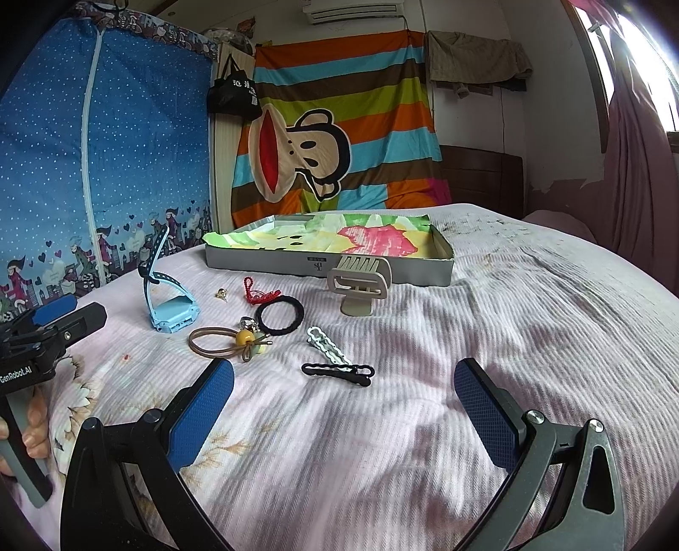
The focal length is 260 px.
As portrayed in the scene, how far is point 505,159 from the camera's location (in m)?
1.382

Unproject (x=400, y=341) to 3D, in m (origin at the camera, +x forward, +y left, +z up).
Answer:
(0.207, -0.049, -0.046)

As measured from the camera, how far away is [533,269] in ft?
0.906

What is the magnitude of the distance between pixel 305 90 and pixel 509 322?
1.903 m

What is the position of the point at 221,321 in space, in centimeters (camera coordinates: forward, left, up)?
(24.8, 12.3, -3.7)

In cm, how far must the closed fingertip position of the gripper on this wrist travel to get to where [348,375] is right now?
6.7

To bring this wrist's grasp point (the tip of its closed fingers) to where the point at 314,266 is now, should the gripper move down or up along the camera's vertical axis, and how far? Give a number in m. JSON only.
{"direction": "up", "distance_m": 0.060}

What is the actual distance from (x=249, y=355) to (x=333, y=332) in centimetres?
7.8

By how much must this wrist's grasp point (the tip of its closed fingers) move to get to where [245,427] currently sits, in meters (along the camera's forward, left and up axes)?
(0.006, 0.060, -0.050)

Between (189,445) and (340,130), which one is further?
(340,130)

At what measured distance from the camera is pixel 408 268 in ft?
0.961

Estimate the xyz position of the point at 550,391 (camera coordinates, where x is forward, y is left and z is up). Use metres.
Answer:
(0.116, -0.134, -0.068)

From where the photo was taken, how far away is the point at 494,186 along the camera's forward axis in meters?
1.458

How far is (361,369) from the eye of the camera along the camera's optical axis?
0.196m

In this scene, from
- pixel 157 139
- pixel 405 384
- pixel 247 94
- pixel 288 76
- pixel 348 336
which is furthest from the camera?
pixel 288 76

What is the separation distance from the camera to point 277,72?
137.2cm

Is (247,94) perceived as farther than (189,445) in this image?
Yes

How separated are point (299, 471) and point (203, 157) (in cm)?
142.0

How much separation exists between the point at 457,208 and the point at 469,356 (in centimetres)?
49.8

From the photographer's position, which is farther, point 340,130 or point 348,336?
point 340,130

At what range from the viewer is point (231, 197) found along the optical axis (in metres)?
1.466

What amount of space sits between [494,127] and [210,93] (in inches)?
71.66

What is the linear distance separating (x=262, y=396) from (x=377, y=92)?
1.890 m

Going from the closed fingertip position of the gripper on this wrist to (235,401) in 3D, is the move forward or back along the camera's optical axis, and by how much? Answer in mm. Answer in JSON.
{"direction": "forward", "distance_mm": 22}

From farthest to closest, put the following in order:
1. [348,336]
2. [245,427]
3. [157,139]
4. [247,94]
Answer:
1. [247,94]
2. [157,139]
3. [348,336]
4. [245,427]

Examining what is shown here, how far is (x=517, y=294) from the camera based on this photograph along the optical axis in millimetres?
227

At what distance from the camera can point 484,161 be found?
1.431 metres
